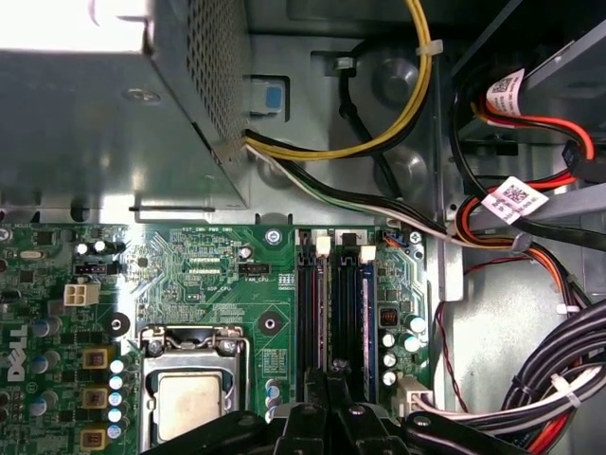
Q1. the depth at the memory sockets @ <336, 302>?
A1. It's roughly 18.1 centimeters from the lens.

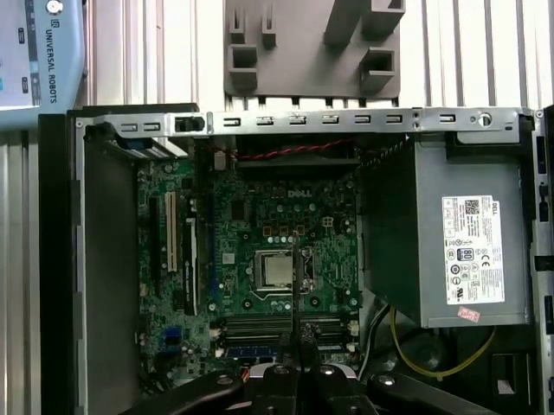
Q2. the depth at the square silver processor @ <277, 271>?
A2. It's roughly 37.6 centimeters from the lens.

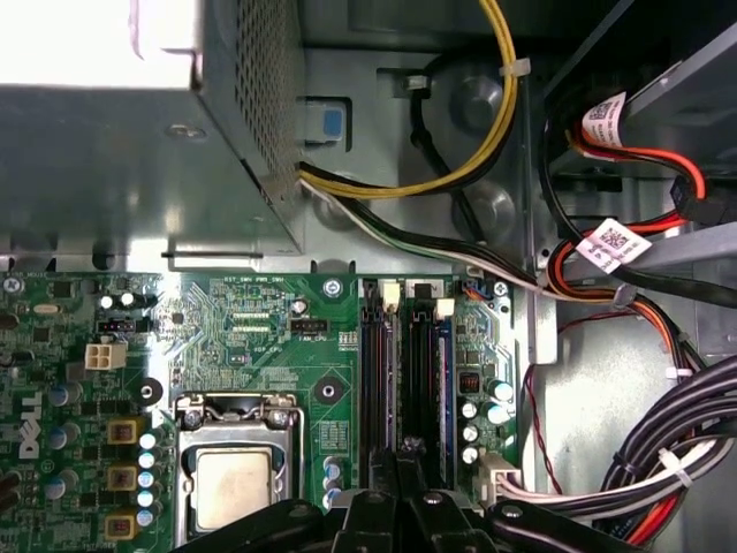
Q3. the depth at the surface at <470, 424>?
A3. It's roughly 18.2 centimeters from the lens.

